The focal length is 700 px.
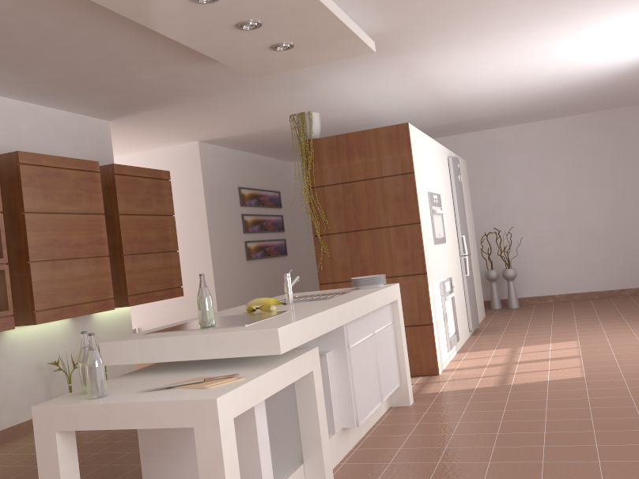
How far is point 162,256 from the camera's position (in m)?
6.36

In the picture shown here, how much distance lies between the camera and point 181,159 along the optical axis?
8.13 meters

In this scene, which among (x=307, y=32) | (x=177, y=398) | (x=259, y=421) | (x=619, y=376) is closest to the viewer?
(x=177, y=398)

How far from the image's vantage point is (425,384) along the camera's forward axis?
5220mm

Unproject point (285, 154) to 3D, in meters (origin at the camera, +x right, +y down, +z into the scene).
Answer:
(-0.49, -1.21, 9.97)

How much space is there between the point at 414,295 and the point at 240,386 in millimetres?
3315

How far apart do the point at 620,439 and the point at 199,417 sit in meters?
2.21

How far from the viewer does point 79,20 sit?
152 inches

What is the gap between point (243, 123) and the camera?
7344 mm

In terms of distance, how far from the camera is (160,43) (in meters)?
4.40

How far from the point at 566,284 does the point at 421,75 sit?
15.6 feet

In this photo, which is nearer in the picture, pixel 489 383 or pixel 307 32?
pixel 307 32

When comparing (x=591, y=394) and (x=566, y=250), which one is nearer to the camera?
(x=591, y=394)

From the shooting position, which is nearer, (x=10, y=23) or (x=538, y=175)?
(x=10, y=23)

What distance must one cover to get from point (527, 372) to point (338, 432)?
85.5 inches

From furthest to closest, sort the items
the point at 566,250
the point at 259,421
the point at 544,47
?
1. the point at 566,250
2. the point at 544,47
3. the point at 259,421

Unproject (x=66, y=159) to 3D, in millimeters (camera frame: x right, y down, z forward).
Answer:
(-1905, -605, 5237)

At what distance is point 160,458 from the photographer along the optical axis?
2.85 m

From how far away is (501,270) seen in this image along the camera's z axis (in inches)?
391

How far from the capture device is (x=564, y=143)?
9622mm

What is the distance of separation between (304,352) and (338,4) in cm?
217

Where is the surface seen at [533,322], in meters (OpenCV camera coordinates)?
(2.38, 0.93, 7.88)

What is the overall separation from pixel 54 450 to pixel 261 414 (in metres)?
0.77
